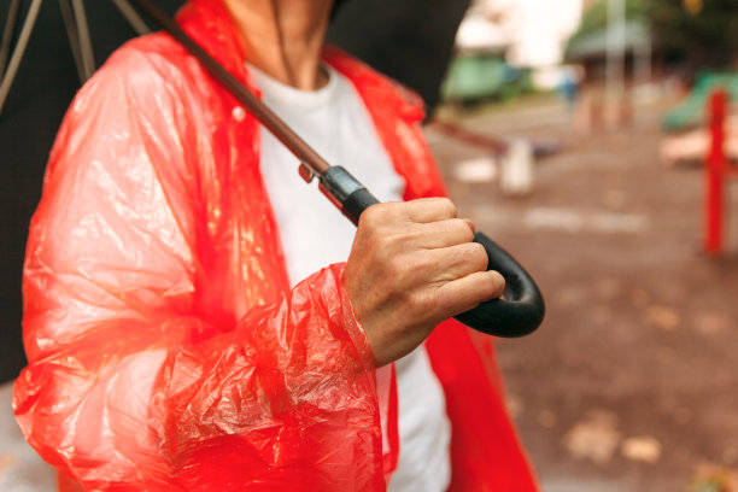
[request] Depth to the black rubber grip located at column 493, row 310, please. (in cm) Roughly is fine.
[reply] 51 cm
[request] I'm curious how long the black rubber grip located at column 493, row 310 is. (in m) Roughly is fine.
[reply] 0.13 m
